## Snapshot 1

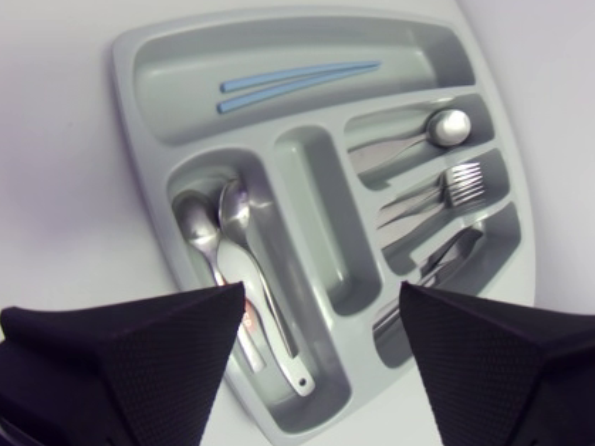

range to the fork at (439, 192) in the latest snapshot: 32 centimetres.
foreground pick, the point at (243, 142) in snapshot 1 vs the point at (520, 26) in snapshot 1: The point at (243, 142) in snapshot 1.
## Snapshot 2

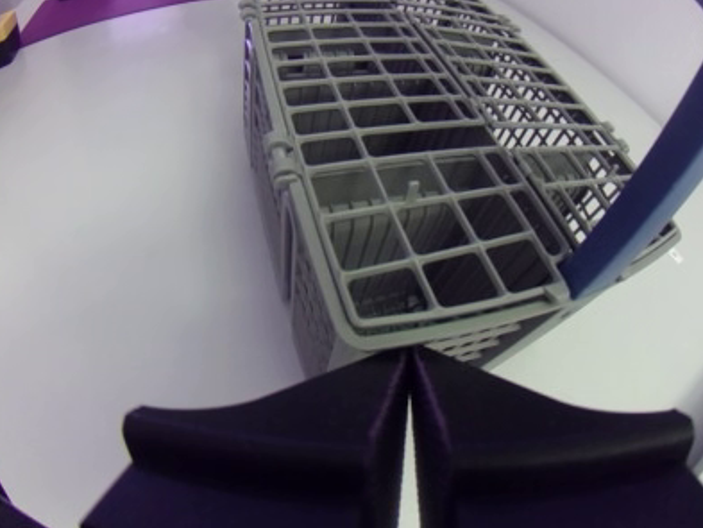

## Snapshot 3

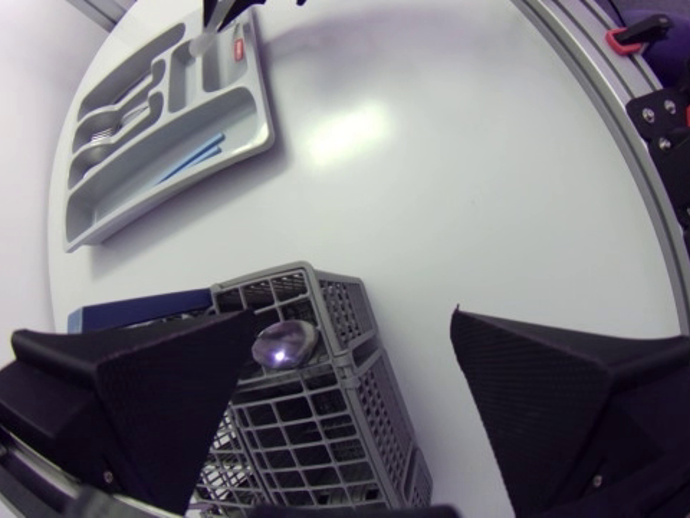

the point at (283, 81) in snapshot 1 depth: 23 centimetres.
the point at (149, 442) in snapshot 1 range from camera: 5 centimetres.
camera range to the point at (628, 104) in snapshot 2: 48 centimetres.
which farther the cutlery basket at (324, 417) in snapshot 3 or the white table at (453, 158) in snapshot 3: The white table.
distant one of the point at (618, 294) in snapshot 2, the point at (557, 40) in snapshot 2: The point at (557, 40) in snapshot 2.
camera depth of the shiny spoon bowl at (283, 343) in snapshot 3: 15 centimetres.
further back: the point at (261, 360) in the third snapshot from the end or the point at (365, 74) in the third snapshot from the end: The point at (365, 74) in the third snapshot from the end.
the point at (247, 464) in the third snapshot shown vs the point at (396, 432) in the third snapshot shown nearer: The point at (247, 464) in the third snapshot shown.
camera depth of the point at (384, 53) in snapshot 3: 29 centimetres.
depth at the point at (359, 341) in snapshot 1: 20 centimetres.
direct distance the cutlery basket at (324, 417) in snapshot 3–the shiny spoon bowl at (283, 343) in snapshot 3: 5 centimetres.
